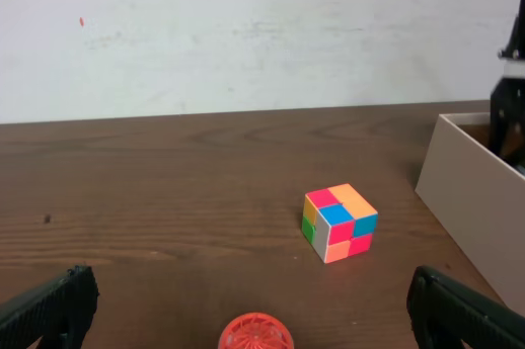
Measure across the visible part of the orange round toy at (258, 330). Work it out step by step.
Real size ≈ 4.6 cm
Endpoints: (223, 330), (288, 330)
Size in the image = 288 - 223 = 65 px
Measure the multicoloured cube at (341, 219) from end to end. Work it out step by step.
Real size ≈ 7.3 cm
Endpoints: (303, 233), (374, 209)
Size in the image = √((374 - 303)² + (233 - 209)²) = 75 px
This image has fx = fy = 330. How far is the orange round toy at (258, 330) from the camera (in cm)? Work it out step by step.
Distance = focal length · real size / size in the image = 330 · 4.6 / 65 = 23.4 cm
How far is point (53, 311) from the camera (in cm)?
7.8
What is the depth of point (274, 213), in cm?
37.3
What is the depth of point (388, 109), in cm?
61.1
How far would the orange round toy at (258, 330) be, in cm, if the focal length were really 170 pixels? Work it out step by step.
Distance = focal length · real size / size in the image = 170 · 4.6 / 65 = 12.0 cm
